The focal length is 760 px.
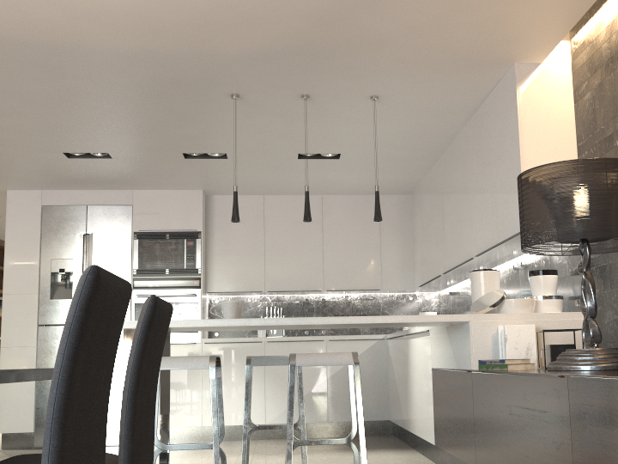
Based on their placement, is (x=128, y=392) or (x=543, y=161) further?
(x=543, y=161)

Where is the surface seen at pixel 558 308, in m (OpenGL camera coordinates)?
(1.49, -0.46, -4.42)

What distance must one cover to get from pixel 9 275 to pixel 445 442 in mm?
4765

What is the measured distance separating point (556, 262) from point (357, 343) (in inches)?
126

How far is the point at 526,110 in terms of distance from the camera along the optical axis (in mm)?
4438

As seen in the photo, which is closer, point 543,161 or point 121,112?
point 543,161

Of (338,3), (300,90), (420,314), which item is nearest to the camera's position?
(338,3)

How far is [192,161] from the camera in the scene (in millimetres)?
6694

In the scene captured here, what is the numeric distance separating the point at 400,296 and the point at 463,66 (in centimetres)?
407

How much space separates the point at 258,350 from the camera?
7.52 metres

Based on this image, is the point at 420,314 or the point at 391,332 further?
the point at 391,332

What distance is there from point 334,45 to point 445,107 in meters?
1.34

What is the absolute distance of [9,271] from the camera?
24.8ft

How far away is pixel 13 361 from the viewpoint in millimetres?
7423

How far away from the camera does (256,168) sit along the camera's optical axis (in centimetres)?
695

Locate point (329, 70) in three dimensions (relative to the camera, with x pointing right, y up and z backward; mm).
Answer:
(127, 980, -4602)

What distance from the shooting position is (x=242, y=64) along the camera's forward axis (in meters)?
4.53

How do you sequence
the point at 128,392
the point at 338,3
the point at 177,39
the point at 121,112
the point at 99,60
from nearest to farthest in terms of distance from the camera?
the point at 128,392 < the point at 338,3 < the point at 177,39 < the point at 99,60 < the point at 121,112

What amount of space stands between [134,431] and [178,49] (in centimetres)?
269

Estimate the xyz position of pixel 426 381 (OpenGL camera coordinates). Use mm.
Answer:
(864, -1099, -5505)

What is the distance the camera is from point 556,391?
2.86 meters

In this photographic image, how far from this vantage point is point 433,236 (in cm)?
696

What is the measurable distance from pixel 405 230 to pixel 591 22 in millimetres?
4051
